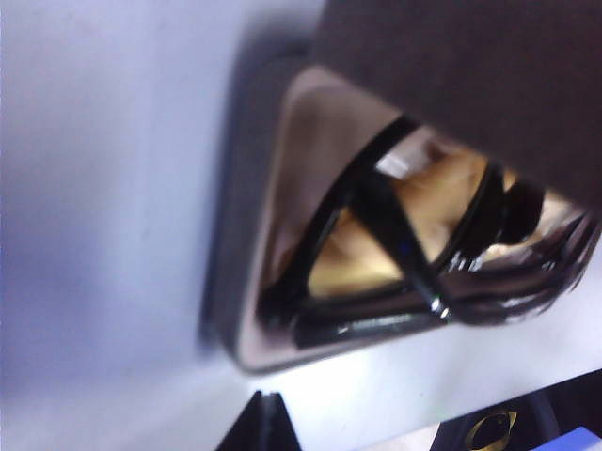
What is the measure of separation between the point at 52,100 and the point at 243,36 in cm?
3.5

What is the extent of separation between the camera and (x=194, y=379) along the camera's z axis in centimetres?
10.4

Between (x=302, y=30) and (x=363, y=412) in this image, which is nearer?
(x=302, y=30)

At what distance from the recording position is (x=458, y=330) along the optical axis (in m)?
0.170

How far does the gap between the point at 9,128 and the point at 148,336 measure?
0.160 feet

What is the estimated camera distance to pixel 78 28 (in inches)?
2.61

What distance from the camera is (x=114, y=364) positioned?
0.091 meters

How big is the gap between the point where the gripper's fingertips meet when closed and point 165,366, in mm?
25

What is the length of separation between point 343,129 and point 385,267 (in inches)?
1.31

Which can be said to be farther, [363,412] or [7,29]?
[363,412]

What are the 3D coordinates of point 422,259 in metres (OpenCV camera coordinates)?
(0.025, 0.007, 0.093)

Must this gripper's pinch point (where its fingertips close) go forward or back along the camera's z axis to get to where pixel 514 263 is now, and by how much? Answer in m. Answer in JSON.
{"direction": "forward", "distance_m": 0.042}

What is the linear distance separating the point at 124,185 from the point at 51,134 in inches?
0.56

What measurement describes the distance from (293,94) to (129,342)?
0.201ft

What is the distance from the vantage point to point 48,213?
7.3cm

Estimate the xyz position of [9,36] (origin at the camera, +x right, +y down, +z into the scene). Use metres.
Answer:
(-0.044, -0.028, 0.062)

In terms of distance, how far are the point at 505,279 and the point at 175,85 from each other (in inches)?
4.33

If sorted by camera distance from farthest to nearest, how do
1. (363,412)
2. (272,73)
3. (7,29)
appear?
(363,412) → (272,73) → (7,29)

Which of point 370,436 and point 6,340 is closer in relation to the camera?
point 6,340

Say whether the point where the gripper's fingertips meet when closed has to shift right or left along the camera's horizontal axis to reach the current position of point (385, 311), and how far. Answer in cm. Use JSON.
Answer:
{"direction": "right", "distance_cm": 2.7}

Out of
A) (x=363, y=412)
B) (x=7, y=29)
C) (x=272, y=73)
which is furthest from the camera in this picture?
(x=363, y=412)

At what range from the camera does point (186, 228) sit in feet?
0.290

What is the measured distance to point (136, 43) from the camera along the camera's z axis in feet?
0.235

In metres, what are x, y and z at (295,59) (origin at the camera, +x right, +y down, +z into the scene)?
(-0.003, -0.033, 0.085)

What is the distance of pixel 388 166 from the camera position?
9.6 cm

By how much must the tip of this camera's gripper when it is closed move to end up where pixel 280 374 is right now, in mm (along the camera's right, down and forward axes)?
(1, 4, 26)

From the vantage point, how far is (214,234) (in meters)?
0.093
